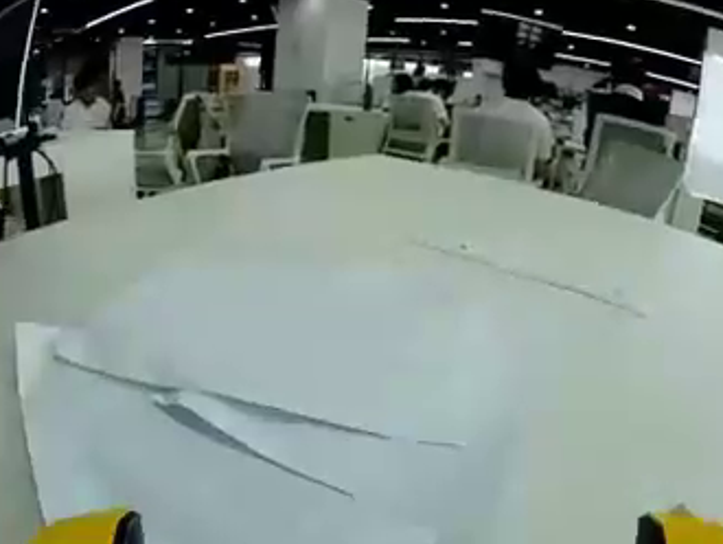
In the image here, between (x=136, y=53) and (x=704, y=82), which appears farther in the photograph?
(x=136, y=53)

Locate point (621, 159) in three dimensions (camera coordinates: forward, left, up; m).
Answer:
(1.151, -0.737, 0.341)

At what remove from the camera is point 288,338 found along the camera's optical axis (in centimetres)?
33.8

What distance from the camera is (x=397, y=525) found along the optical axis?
189mm

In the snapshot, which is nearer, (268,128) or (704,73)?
(704,73)

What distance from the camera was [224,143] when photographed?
2.72m

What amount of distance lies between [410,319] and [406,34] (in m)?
5.86

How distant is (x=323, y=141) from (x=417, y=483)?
3.87m

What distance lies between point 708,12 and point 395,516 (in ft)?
19.25

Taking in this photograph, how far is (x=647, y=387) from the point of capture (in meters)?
0.30

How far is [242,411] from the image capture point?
0.837 ft

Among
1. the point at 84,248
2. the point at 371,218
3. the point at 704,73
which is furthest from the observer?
the point at 704,73

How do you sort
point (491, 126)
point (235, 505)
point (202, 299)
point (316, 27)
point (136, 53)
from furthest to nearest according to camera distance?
point (316, 27), point (136, 53), point (491, 126), point (202, 299), point (235, 505)

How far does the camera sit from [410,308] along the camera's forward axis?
39.7 centimetres

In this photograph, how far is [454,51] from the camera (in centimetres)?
506.5

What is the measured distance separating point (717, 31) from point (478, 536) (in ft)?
20.39

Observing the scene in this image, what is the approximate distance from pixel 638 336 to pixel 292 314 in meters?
0.32

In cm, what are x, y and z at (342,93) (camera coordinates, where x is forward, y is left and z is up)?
(606.5, 27.8, 248.1)

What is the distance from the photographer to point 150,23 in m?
4.73

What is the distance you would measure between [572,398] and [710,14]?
5723mm

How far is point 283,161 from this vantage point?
2298 mm

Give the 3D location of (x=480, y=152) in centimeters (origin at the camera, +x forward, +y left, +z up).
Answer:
(234.1, -62.4, 64.3)
